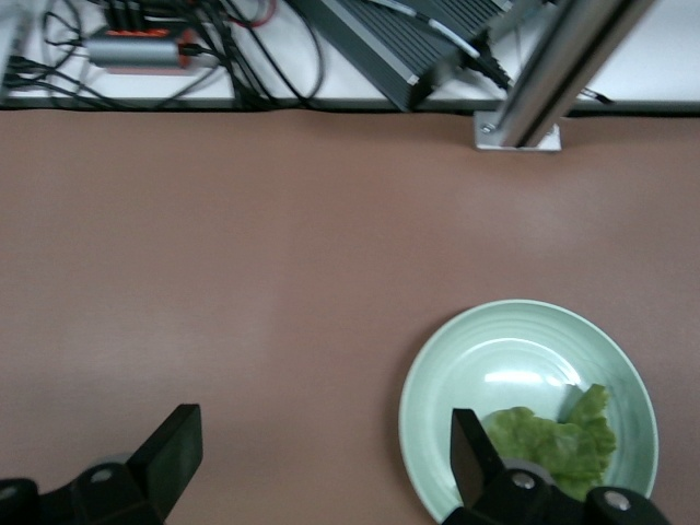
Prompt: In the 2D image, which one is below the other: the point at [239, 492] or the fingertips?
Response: The point at [239, 492].

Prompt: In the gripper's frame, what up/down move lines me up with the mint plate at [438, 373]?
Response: 0.042m down.

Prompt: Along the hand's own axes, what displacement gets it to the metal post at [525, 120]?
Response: 0.158m to the right; 0.170m up; 0.216m forward.

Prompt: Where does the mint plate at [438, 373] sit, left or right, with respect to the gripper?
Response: Right.

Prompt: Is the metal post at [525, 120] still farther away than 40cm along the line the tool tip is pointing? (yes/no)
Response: No.

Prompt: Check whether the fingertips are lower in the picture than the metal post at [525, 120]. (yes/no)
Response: Yes.

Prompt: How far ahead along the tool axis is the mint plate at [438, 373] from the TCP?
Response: ~0.184m.

